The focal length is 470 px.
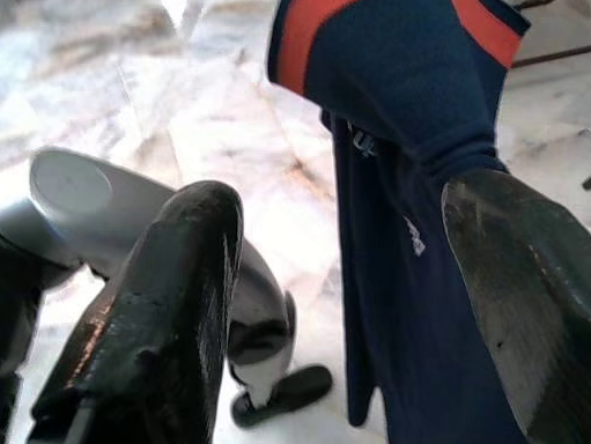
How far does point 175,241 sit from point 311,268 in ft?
3.038

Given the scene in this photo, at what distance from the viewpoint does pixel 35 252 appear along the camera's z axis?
31.4cm

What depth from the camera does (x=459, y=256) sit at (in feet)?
0.295

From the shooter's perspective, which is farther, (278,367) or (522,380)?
(278,367)

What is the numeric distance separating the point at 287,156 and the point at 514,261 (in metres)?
1.155

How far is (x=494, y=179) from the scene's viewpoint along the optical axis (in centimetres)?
8.8

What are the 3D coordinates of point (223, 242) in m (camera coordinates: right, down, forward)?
(-0.012, 0.003, 0.077)

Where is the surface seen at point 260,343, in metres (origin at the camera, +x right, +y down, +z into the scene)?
(-0.040, 0.141, 0.536)

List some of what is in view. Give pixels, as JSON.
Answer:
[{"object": "navy cloth", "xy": [411, 243]}]

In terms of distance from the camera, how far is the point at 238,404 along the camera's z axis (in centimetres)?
80.6

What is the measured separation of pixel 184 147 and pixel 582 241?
131.9 cm

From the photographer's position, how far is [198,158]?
127.7 cm

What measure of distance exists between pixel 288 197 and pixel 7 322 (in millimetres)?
869

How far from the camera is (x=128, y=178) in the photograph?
362mm

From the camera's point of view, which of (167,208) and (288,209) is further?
(288,209)

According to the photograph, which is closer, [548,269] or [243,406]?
[548,269]

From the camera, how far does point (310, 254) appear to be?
1009 millimetres

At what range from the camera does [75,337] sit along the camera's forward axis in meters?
0.062
